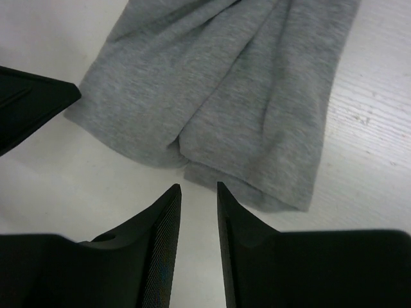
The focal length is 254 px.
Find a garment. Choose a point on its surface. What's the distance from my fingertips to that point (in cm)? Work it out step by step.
Where the fingertips would meet: at (198, 189), depth ≈ 14.9 cm
Garment: at (218, 90), depth ≈ 20.3 cm
Forward = object depth - fingertip depth = 20.3 - 14.9 = 5.4 cm
Right of the fingertips ≈ 1.5 cm
Down from the fingertips ≈ -7.2 cm
Straight-line distance = sqrt(forward^2 + right^2 + down^2) = sqrt(5.4^2 + 1.5^2 + (-7.2)^2) = 9.1 cm
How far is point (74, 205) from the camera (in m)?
0.246
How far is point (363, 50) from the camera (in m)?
0.175
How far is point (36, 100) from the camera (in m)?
0.180
